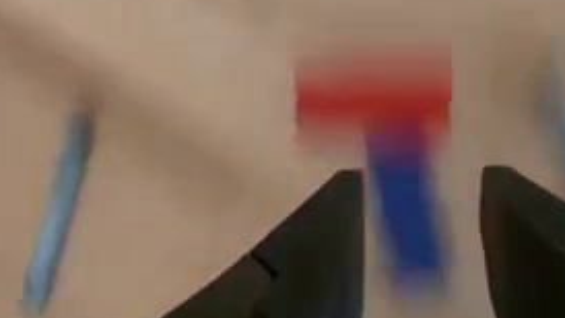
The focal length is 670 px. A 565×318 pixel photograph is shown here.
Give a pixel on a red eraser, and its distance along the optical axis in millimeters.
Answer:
(374, 93), 213 millimeters

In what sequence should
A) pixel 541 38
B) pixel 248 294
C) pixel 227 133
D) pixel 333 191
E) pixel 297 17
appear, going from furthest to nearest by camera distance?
pixel 227 133, pixel 297 17, pixel 541 38, pixel 333 191, pixel 248 294

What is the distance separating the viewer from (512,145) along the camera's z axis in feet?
0.68

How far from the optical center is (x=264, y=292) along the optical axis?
0.07 metres

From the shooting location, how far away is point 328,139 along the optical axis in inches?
8.86

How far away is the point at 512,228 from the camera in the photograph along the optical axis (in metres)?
0.09

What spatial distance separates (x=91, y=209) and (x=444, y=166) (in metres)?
0.14

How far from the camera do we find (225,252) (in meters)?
0.25

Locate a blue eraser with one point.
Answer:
(409, 211)

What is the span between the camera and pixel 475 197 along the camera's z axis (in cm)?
21.5

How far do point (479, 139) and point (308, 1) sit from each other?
0.233ft

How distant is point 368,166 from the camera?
22.4 centimetres

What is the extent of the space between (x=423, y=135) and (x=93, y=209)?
13.0 cm

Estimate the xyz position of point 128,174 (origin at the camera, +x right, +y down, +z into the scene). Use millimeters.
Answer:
(-56, 5, 256)

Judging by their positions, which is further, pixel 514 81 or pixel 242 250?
pixel 242 250

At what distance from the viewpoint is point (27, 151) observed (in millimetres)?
267

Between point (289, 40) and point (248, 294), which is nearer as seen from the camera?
point (248, 294)

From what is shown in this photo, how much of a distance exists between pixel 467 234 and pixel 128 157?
12.4cm

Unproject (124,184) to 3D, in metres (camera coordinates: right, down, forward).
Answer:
(-0.058, 0.009, 0.258)
